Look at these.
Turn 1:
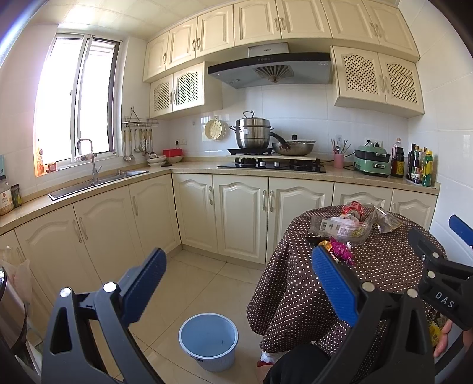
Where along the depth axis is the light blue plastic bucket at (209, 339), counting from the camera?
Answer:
26.0 in
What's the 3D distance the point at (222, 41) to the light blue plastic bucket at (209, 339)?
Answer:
77.9 in
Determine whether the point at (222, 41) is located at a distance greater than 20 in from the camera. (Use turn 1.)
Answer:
Yes
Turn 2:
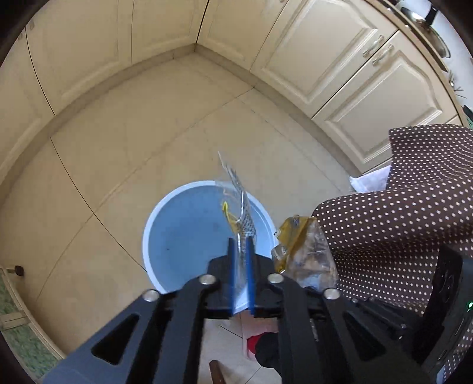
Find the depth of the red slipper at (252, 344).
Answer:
15.9 in
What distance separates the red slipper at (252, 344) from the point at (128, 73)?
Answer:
44.4 in
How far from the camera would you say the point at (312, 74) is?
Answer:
23.3 in
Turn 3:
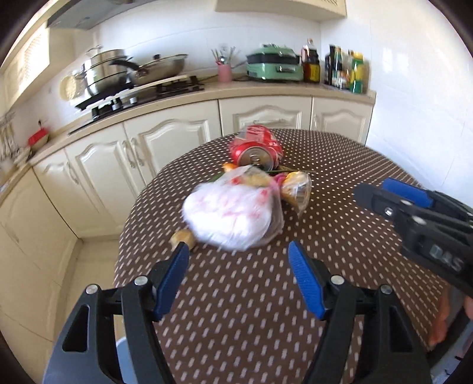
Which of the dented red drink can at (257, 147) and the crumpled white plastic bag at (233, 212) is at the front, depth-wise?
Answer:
The crumpled white plastic bag
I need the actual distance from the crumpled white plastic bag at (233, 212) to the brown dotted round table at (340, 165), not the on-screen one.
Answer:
9.6 in
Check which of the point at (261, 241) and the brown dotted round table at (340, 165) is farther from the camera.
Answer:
The brown dotted round table at (340, 165)
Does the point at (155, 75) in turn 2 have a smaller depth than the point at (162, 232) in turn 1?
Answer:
Yes
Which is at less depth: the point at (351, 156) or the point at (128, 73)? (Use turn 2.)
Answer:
The point at (128, 73)
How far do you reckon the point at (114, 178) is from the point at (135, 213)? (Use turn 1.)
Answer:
14.4 in
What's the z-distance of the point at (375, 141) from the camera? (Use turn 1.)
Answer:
44.5 in
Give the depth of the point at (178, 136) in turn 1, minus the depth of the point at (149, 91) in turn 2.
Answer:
51.7 in
